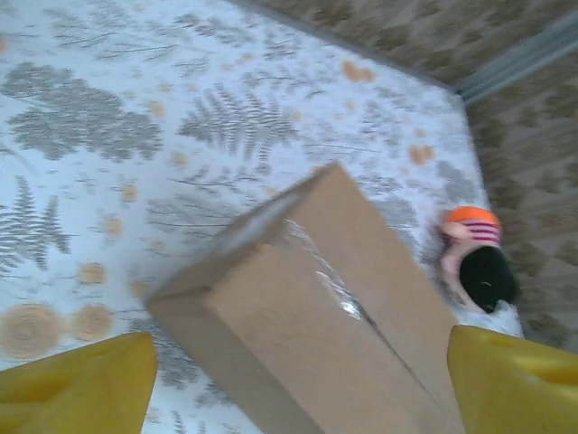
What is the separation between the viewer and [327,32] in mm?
587

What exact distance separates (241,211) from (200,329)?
7.33 inches

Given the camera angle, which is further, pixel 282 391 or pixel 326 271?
pixel 326 271

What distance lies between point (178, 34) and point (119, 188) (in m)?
0.201

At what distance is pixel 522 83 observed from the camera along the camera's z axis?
2.394 feet

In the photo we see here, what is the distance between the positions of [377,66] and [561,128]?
1.263 ft

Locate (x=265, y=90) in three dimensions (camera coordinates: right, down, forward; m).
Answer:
(-0.035, -0.163, 0.453)

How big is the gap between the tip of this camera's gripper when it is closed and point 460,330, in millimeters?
41

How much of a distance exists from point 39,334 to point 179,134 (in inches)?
8.57

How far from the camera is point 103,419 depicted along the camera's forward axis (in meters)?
0.072

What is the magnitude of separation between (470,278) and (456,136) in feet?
1.142

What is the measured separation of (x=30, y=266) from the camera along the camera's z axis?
0.268 meters

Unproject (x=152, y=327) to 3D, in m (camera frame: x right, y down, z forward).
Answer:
(-0.122, 0.096, 0.305)

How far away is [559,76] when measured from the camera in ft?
2.223

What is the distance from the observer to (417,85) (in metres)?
0.682

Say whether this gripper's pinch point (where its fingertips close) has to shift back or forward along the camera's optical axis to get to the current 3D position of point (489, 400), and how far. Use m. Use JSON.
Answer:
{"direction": "back", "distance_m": 0.019}

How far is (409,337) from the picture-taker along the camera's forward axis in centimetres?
24.4

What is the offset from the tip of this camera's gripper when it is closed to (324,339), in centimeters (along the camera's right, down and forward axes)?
(1.7, 3.6, 11.0)

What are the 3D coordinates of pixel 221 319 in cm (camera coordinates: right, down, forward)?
(-3.5, 5.1, 17.6)

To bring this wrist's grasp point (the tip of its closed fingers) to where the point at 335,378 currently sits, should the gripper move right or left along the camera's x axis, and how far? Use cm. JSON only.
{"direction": "right", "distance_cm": 2.3}

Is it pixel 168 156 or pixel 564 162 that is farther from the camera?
pixel 564 162

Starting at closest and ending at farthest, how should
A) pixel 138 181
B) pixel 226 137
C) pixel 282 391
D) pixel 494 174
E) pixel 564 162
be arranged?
pixel 282 391, pixel 138 181, pixel 226 137, pixel 564 162, pixel 494 174

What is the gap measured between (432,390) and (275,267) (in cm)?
14.9

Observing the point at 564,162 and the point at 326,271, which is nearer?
the point at 326,271

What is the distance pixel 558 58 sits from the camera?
0.679m

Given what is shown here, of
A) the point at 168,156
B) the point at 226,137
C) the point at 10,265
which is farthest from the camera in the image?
the point at 226,137

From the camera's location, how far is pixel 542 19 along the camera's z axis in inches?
25.14
